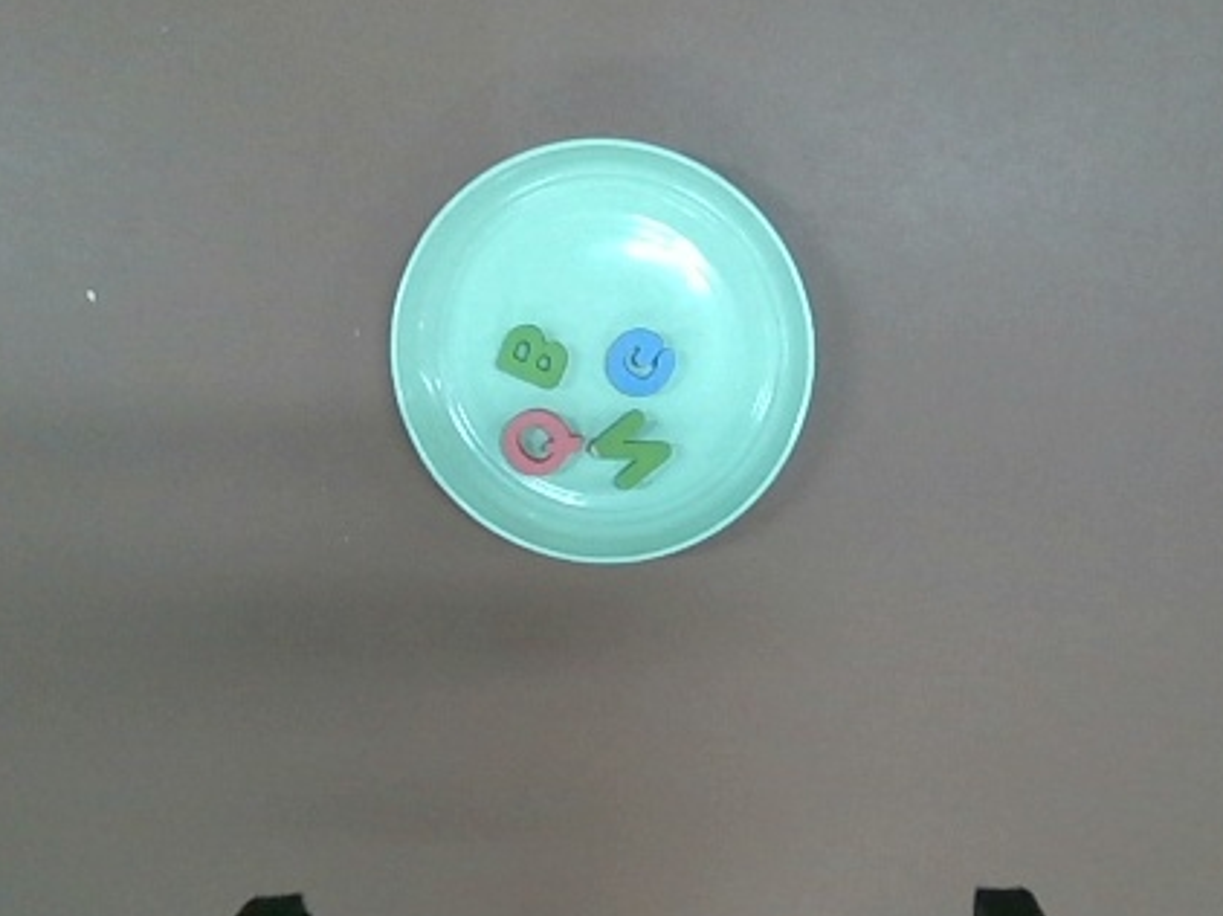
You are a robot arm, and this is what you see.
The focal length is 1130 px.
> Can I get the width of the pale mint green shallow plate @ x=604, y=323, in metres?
Just about 0.199 metres.
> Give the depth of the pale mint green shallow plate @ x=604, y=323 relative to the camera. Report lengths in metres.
0.543 metres or so.
